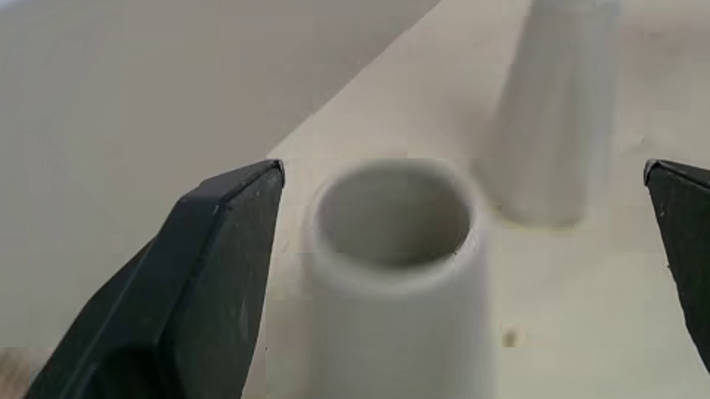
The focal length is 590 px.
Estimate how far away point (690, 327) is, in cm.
8.9
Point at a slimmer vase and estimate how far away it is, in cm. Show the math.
Location: (555, 120)
Endpoints: (506, 79), (612, 115)
Size in the image = √((612 - 506)² + (115 - 79)²) = 112 px
Physical size ≈ 6.0 cm
Depth = focal length · physical size / size in the image = 590 · 6.0 / 112 = 31.6 cm
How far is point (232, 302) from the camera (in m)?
0.076
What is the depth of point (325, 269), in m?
0.166
